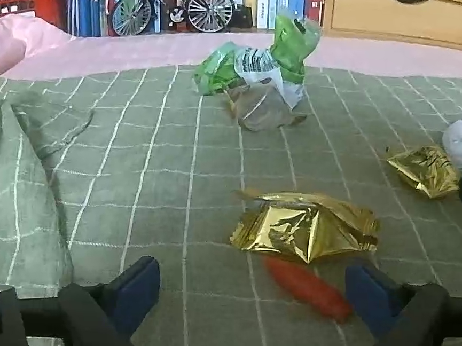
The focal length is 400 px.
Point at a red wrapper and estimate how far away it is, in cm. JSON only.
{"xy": [306, 293], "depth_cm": 16.5}
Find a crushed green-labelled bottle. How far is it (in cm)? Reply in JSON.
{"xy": [259, 78], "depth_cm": 29.9}
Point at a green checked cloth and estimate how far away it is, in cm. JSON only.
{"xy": [163, 162], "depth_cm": 24.7}
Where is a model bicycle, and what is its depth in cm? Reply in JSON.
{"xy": [173, 1], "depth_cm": 51.2}
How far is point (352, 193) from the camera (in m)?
0.229
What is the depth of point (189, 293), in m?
0.165
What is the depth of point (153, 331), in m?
0.147
